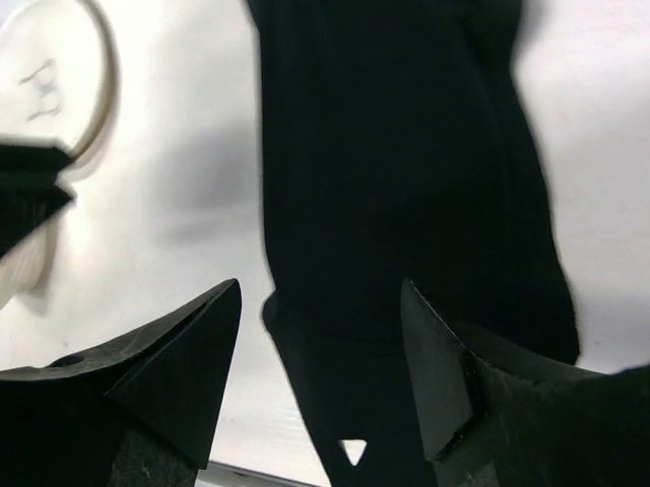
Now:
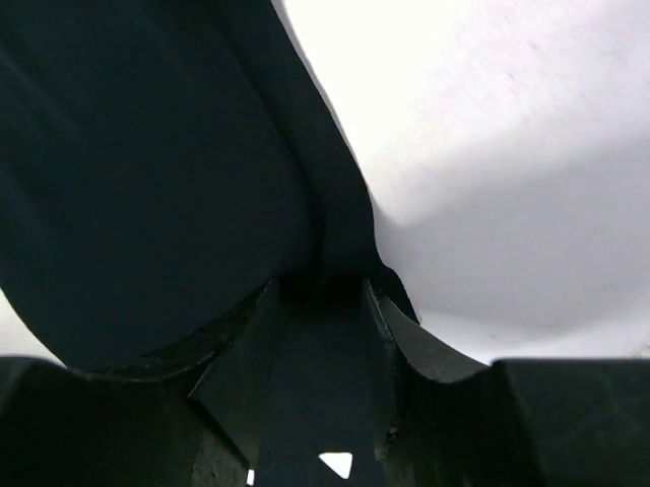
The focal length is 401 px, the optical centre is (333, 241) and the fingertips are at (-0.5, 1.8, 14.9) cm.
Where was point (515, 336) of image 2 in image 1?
[621, 347]
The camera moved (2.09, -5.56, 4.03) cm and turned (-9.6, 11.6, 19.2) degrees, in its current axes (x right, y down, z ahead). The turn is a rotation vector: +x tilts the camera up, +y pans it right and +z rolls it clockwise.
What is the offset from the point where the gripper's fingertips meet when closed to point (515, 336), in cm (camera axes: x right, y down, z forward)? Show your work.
In image 1: (621, 347)
Lens distortion: small
Without the rotation = (621, 347) rotated by (9.6, -11.6, -19.2) degrees = (517, 196)
Parallax in y = 196 − 336 = -140 px
Pixels from centre = 196 − 241 = -45 px
Depth = (focal length × move down − pixels from centre × move ahead) ÷ parallax = (401 × (-5.56) − (-45) × 4.03) ÷ (-140) = (-2229.56 − (-181.35)) ÷ (-140) = -2048.21 ÷ (-140) = 14.6 cm
Right of the camera = (x − centre x) × depth ÷ focal length = (515 − 333) × 14.6 ÷ 401 = 6.6 cm
Down from the camera = (y − centre y) × depth ÷ focal length = (336 − 241) × 14.6 ÷ 401 = 3.5 cm
From the fingertips = (right, down, depth) − fingertips = (6.6, 3.5, 14.6) − (-0.5, 1.8, 14.9) = (7.1, 1.7, -0.3) cm
Between the fingers? no
